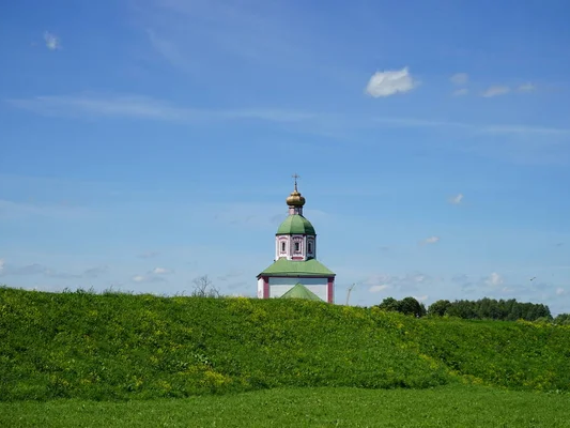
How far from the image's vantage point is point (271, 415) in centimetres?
2139

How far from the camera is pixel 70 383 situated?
24.9 metres

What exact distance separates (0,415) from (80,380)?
16.6 ft

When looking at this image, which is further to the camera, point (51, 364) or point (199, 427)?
point (51, 364)

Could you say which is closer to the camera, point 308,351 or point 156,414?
point 156,414

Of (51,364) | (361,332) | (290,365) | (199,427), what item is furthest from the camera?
(361,332)

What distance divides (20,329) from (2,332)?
0.84 metres

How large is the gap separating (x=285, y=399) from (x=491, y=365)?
15923 millimetres

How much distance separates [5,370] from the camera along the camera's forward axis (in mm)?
24618

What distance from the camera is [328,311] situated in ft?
128

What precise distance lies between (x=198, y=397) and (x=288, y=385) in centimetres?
466

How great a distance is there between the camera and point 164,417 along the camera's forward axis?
20.7 meters

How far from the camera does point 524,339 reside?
136ft

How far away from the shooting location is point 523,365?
122ft

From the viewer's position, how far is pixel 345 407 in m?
23.4

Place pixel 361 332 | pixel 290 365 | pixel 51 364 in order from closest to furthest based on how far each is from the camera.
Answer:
pixel 51 364
pixel 290 365
pixel 361 332

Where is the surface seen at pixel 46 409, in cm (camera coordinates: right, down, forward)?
(-759, 621, 2180)

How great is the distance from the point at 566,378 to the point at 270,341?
1619 cm

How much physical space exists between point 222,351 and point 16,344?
8858 millimetres

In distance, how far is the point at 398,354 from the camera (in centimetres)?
3390

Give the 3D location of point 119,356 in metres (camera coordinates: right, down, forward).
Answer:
(-6.77, 5.84, 27.99)

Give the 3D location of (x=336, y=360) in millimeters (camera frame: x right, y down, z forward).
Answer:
(2398, 6821, 31905)

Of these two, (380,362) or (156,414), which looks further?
(380,362)
